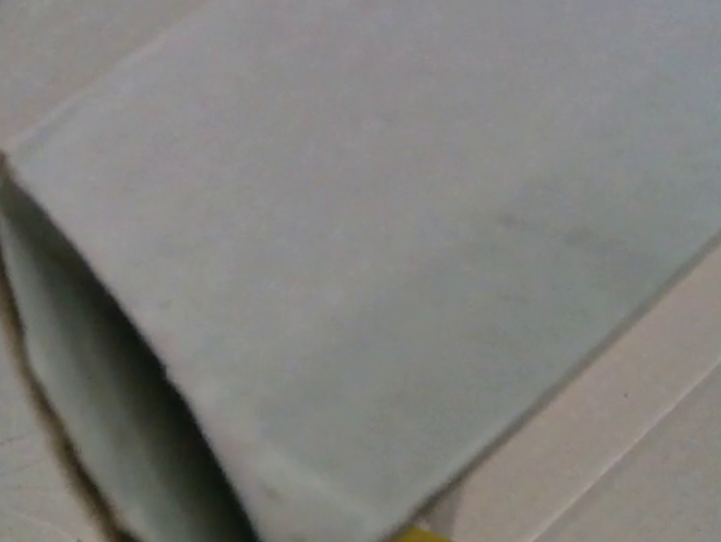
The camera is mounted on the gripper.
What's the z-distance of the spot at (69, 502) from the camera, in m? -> Roughly 0.146 meters from the viewpoint.
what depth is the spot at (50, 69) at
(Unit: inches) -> 7.2 inches, roughly.
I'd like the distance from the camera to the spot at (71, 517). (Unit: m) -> Looks like 0.145 meters.
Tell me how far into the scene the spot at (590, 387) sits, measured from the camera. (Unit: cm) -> Approximately 15.9 centimeters.
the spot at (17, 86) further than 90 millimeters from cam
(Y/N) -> Y.
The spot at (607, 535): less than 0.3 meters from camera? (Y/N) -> Y.
